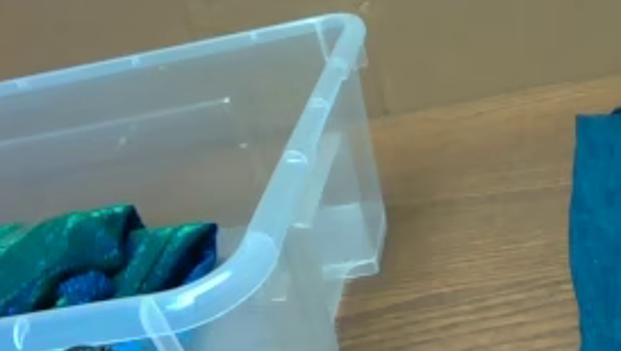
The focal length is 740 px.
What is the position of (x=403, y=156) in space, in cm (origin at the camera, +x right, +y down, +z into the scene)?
(7.2, -1.5, 56.6)

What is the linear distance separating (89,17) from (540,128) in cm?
39.1

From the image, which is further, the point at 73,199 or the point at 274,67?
the point at 73,199

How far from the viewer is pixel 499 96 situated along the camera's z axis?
1.985 feet

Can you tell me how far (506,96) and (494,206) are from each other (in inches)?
6.59

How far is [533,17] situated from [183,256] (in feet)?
1.078

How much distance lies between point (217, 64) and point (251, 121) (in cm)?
4.2

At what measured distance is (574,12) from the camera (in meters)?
0.566

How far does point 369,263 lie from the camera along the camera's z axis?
0.448 metres

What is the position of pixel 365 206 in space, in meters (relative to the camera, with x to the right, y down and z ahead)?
(0.034, 0.018, 0.443)

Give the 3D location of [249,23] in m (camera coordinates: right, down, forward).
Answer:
(-0.049, -0.128, 0.636)

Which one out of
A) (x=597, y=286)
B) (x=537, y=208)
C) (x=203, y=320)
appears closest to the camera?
(x=203, y=320)

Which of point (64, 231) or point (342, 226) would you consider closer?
point (342, 226)

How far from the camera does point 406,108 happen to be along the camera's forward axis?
0.639 m

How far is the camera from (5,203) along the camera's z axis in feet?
1.842

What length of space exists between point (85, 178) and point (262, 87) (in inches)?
5.75

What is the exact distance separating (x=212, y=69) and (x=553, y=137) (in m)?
0.242

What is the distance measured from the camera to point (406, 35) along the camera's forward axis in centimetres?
60.9

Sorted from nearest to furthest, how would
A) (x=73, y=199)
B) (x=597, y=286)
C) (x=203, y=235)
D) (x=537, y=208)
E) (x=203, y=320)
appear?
(x=203, y=320), (x=597, y=286), (x=537, y=208), (x=203, y=235), (x=73, y=199)

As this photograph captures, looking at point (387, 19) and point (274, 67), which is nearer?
point (274, 67)

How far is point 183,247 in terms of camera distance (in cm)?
46.4

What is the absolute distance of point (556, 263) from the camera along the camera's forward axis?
0.396 meters

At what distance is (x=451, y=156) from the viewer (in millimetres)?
541
